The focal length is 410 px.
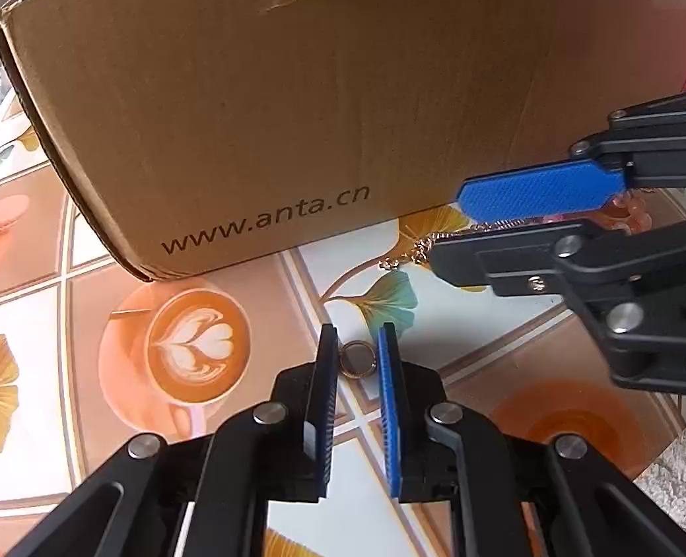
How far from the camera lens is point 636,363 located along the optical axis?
0.063 metres

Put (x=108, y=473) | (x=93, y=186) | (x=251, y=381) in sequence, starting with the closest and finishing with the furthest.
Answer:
1. (x=108, y=473)
2. (x=93, y=186)
3. (x=251, y=381)

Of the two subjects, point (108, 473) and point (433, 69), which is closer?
point (108, 473)

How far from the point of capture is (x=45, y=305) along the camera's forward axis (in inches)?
5.52

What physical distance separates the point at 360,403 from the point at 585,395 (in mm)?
77

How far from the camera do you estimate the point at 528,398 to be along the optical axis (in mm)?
119

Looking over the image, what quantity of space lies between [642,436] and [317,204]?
145mm

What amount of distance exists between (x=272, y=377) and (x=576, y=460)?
9.3cm

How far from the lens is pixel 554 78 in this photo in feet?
0.396

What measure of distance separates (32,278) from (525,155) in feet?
0.752

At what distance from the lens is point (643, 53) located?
0.396 ft

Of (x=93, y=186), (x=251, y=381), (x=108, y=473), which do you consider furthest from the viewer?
(x=251, y=381)

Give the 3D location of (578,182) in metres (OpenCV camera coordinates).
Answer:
(0.075, -0.029, 0.111)

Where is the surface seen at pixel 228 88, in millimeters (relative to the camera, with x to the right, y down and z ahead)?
(-29, -47, 90)

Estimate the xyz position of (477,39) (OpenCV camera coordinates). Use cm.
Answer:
(3.9, -6.9, 9.9)

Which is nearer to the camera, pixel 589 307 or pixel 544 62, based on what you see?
pixel 589 307

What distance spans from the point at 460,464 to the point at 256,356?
0.082m

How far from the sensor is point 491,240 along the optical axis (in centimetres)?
10.8

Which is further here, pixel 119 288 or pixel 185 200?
pixel 119 288

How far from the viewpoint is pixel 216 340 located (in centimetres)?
13.5

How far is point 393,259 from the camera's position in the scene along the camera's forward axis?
0.497 ft

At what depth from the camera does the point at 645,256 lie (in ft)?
0.224

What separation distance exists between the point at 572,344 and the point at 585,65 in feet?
0.348
